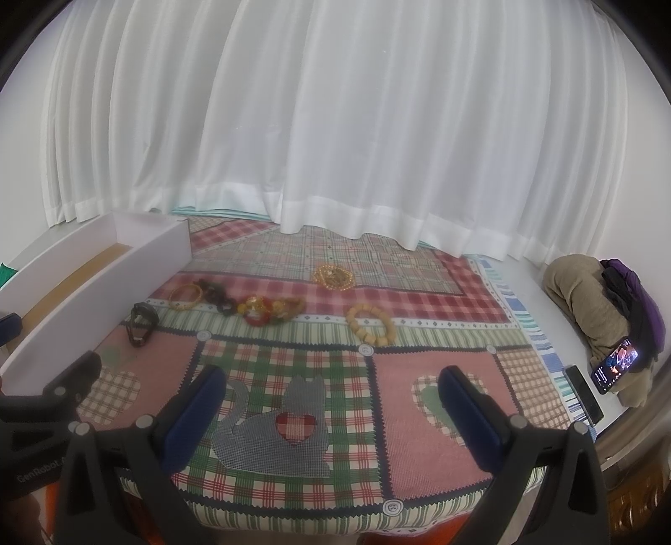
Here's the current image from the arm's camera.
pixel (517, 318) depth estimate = 0.48 meters
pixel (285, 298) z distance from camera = 0.43 meters
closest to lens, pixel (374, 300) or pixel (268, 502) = pixel (268, 502)
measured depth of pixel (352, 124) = 0.54 meters
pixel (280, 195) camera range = 0.66 meters
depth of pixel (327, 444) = 0.25 meters
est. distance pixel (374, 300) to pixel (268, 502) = 0.37 meters
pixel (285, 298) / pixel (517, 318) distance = 0.52 meters
